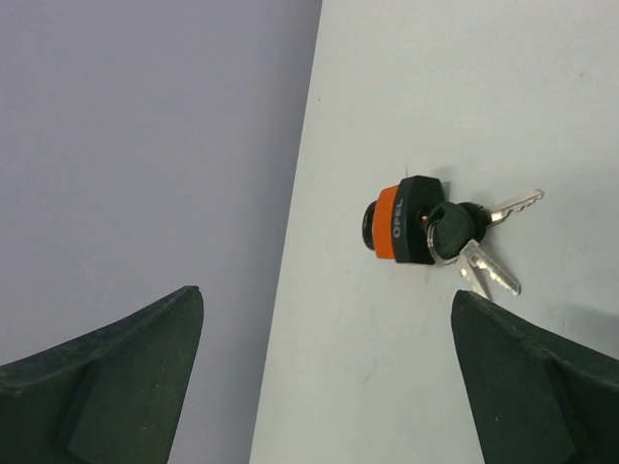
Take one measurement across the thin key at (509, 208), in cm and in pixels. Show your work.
True size ≈ 2.6 cm
Opposite edges: (490, 218), (542, 192)
Size in pixels = sqrt((542 - 490)^2 + (218 - 192)^2) = 58 px
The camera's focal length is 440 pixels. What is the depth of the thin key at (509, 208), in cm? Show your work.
Depth = focal length * true size / size in pixels = 440 * 2.6 / 58 = 19.7 cm
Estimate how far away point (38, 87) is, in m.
0.377
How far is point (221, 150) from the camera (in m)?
0.454
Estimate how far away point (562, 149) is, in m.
0.177
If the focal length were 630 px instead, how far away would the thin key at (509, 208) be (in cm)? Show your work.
Depth = focal length * true size / size in pixels = 630 * 2.6 / 58 = 28.2 cm
